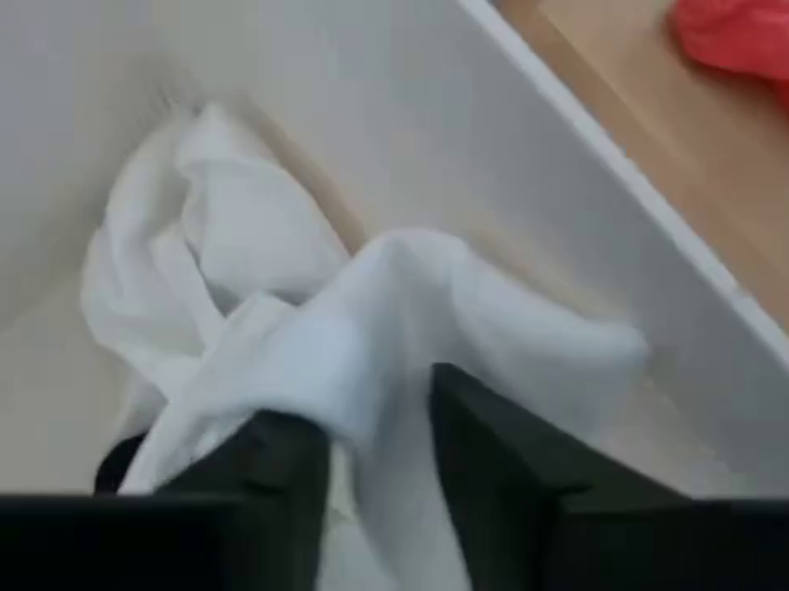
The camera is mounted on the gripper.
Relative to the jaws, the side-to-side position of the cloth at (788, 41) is 23.2 cm to the right.
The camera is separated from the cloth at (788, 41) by 28.5 cm.
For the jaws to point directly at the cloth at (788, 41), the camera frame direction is up.
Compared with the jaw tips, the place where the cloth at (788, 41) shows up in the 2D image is higher.
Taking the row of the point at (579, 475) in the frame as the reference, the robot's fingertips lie above it.
